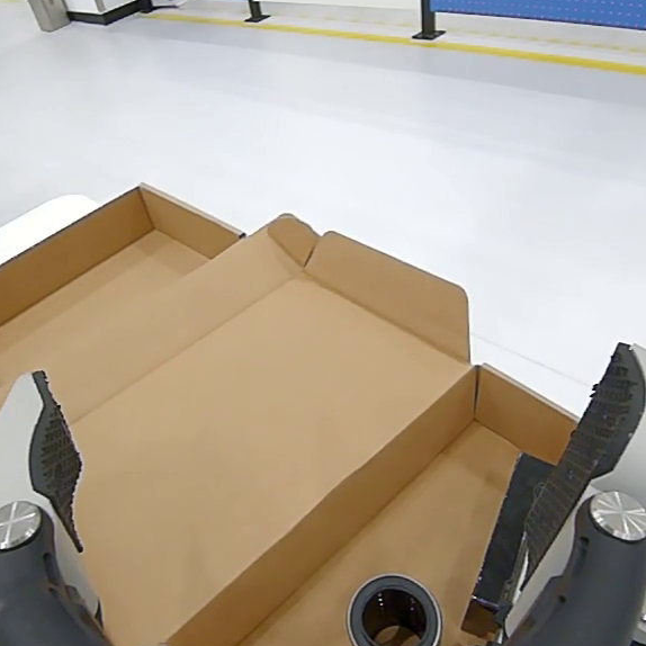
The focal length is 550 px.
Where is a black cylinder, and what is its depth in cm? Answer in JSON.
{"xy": [392, 620], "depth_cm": 32.3}
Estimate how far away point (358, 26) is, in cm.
295.1
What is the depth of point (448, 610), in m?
0.352
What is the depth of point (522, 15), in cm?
232.4
